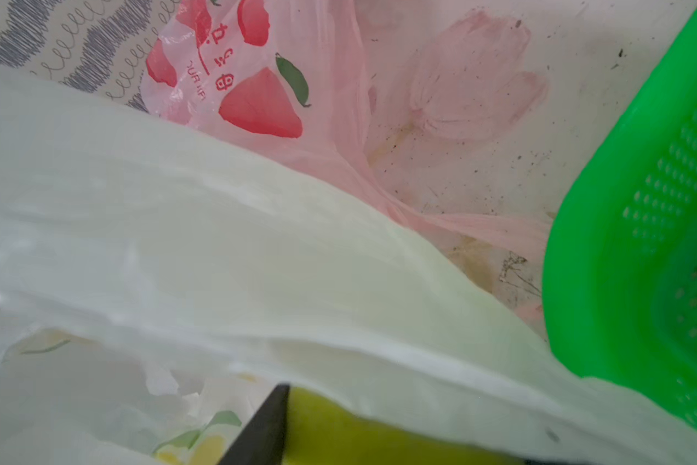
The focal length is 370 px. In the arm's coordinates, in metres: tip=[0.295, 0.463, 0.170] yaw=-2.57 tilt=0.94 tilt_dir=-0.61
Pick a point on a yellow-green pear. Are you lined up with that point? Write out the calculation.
Yellow-green pear: pixel (389, 457)
Going straight down, the gripper lands at: (401, 401)
Offset right in the picture ≈ 0.006 m, after correcting for the viewing angle (in raw pixels, the point is left of the landing spot)
Offset up in the picture ≈ -0.007 m
Picture right, in the arm's axes = (cos(yaw), sin(yaw)) = (cos(-2.57), sin(-2.57)) = (-0.841, -0.541)
Picture up, in the arm's axes = (-sin(yaw), cos(yaw)) = (0.541, -0.841)
Move = offset right × picture right + offset up × picture up = 0.006 × (-0.841, -0.541) + (-0.007) × (0.541, -0.841) = (-0.009, 0.003) m
New position = tip + move = (0.295, 0.463) + (-0.009, 0.003) = (0.286, 0.466) m
Length of the move = √((-0.009)² + 0.003²) = 0.009 m
Lined up (within 0.02 m)? 0.009 < 0.02, so yes
